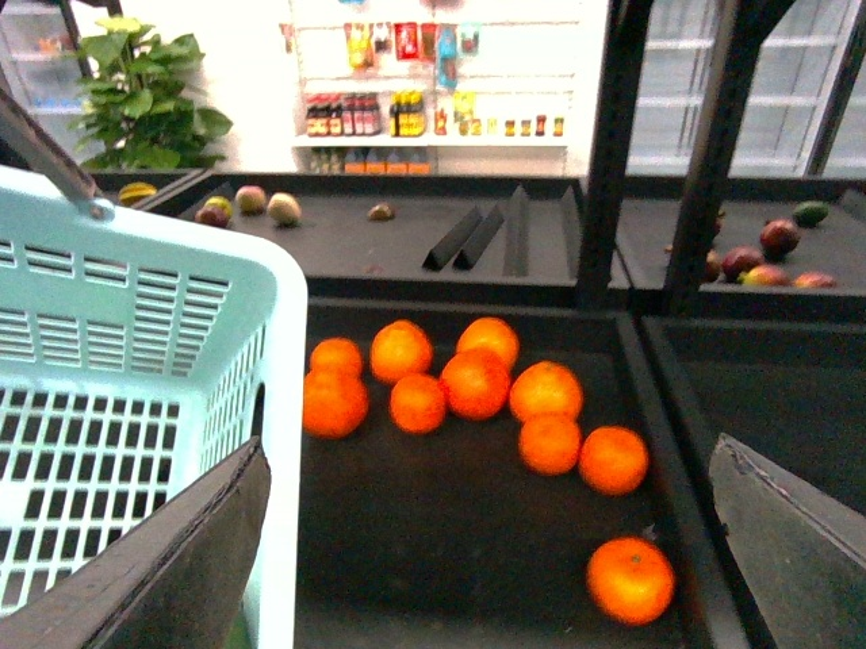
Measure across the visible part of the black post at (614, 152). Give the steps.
Real size ~ 4.7 cm
Endpoints: (593, 149), (627, 154)
Apparent size = sqrt((627 - 593)**2 + (154 - 149)**2) = 34 px
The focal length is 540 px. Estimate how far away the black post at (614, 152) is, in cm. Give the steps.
Distance = focal length * real size / apparent size = 540 * 4.7 / 34 = 74.6 cm
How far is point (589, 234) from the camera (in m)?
0.827
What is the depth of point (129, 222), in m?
0.299
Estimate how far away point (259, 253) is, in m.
0.324
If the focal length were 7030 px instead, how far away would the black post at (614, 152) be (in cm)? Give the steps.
Distance = focal length * real size / apparent size = 7030 * 4.7 / 34 = 971.8 cm
